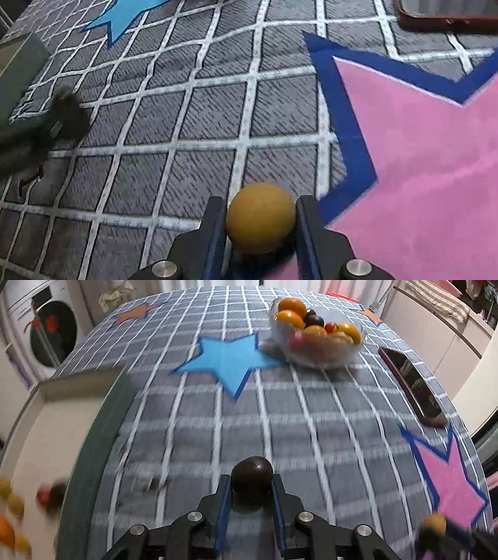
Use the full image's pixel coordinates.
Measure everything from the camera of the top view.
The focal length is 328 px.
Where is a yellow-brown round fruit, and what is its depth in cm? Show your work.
Pixel: (261, 217)
Edges: (259, 183), (262, 254)
Size in pixels = √((262 − 259)² + (254 − 183)²) = 71 px
Real size ≈ 2.5 cm
Depth = focal length × real size / size in pixels = 328 × 2.5 / 71 = 11.5 cm
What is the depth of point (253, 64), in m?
0.189
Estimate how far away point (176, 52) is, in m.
0.217
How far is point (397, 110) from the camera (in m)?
0.144
